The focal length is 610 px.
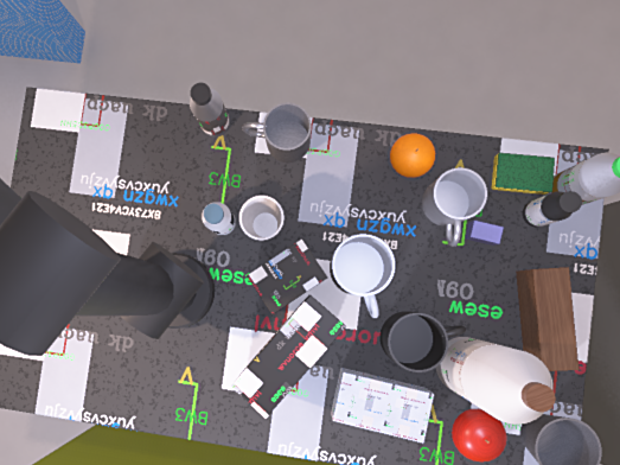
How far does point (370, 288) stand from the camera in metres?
0.992

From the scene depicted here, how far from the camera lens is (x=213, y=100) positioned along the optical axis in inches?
35.09

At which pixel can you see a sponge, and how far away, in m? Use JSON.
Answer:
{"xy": [523, 173], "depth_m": 0.992}

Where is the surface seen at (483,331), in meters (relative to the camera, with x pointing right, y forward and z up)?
(0.271, 0.991, -0.157)

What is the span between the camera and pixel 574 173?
0.921m

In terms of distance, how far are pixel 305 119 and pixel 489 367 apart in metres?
0.457

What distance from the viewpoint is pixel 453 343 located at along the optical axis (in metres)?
0.950

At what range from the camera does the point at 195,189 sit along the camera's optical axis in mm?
1008

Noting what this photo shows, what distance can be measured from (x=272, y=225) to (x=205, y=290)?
0.152 metres

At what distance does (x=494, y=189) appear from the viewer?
1.008m

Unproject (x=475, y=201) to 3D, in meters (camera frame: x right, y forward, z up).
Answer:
(0.252, 0.967, 0.048)

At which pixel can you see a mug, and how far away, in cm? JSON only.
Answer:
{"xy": [416, 341], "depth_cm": 98.4}

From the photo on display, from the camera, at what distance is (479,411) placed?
93.4cm

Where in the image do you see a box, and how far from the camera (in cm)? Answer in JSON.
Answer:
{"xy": [382, 405], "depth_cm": 91.7}

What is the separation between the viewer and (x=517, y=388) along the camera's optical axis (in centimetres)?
70.2

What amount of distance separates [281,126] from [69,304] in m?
0.619

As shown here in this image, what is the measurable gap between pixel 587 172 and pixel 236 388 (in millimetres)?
562

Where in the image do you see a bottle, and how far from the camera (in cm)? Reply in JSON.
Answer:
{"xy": [218, 218], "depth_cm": 89.7}
